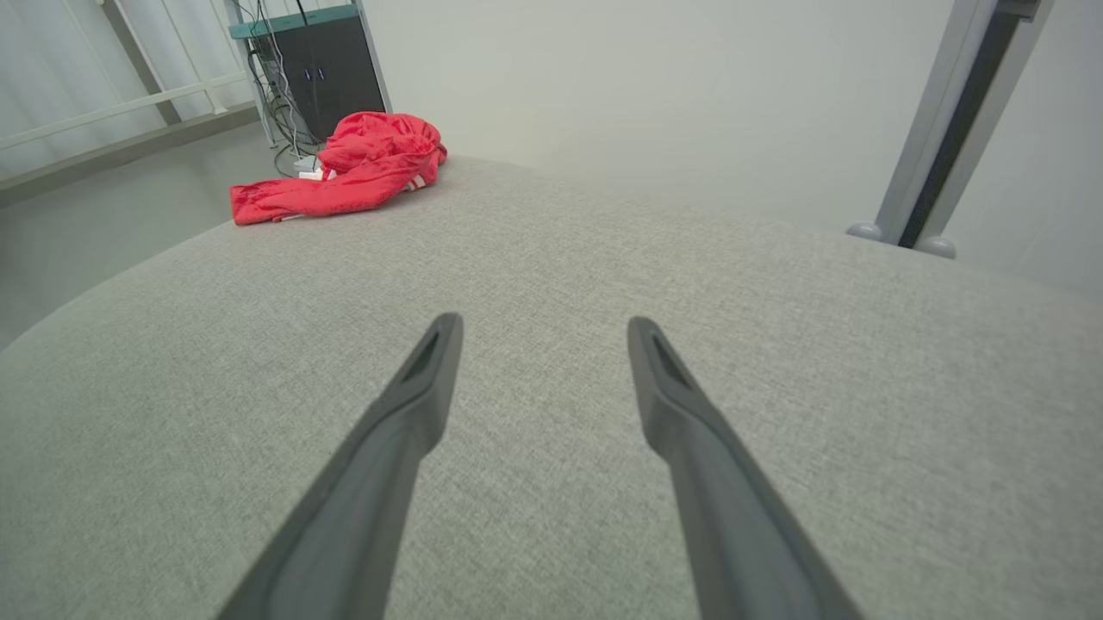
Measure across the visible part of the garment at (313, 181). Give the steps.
True size ≈ 22.4 cm
Edge pixels: (232, 216), (437, 130)
Size in pixels = √((437 − 232)² + (216 − 130)²) = 222 px
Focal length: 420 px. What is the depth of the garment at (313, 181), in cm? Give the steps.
Distance = focal length × true size / size in pixels = 420 × 22.4 / 222 = 42.4 cm
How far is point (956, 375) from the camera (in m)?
0.18
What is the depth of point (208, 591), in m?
0.14
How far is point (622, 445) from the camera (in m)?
0.17
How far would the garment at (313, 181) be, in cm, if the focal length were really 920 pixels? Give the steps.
Distance = focal length × true size / size in pixels = 920 × 22.4 / 222 = 92.8 cm
